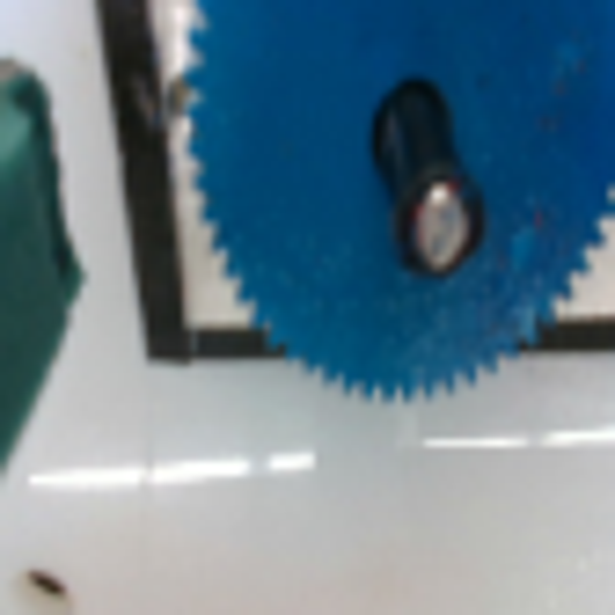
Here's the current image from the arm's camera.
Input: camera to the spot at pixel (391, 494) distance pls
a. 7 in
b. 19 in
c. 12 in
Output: c
